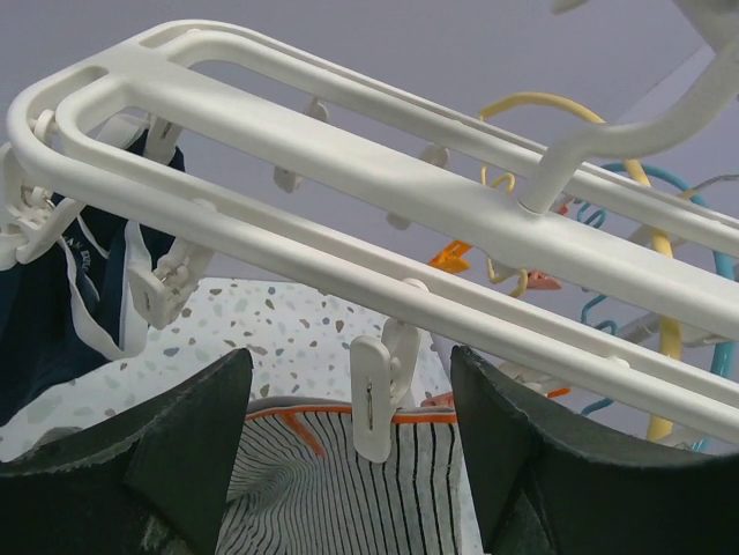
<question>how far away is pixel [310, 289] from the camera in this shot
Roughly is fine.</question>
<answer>Maybe 75 cm.</answer>
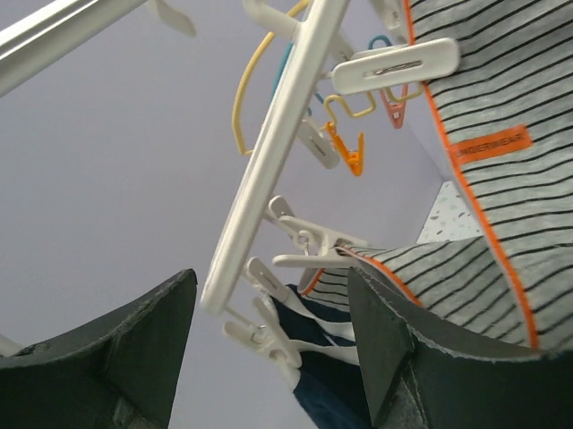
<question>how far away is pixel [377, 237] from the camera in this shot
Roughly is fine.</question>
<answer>Maybe 70 cm.</answer>
